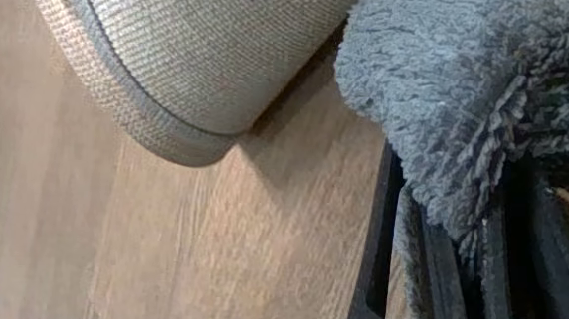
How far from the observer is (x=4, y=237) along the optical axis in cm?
82.0

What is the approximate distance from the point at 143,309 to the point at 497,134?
19.28 inches

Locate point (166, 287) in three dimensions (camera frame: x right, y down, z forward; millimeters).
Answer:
(-86, 98, 512)

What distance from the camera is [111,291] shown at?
59.3 centimetres

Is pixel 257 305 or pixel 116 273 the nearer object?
pixel 257 305

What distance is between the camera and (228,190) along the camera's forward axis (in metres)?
0.432

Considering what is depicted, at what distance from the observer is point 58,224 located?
0.685 m

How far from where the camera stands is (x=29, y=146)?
734 mm

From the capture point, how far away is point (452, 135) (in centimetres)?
9.4

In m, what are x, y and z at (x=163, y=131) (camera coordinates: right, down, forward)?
(-0.054, -0.013, 0.317)

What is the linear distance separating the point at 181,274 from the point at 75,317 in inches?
8.67

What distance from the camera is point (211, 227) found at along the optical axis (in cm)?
45.5

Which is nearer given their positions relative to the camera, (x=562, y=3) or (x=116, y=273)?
(x=562, y=3)

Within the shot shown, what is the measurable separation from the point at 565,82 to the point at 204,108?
0.745 ft

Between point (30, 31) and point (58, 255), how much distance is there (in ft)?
0.756

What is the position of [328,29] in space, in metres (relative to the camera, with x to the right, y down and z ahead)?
(0.021, -0.059, 0.292)

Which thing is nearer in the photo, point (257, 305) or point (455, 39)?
point (455, 39)

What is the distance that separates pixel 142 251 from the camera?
1.774ft

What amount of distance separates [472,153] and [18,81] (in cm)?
72.8

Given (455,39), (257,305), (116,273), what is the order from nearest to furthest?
(455,39)
(257,305)
(116,273)

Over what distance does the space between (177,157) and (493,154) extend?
258mm

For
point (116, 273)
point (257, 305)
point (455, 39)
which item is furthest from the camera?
point (116, 273)

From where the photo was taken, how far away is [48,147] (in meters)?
0.690
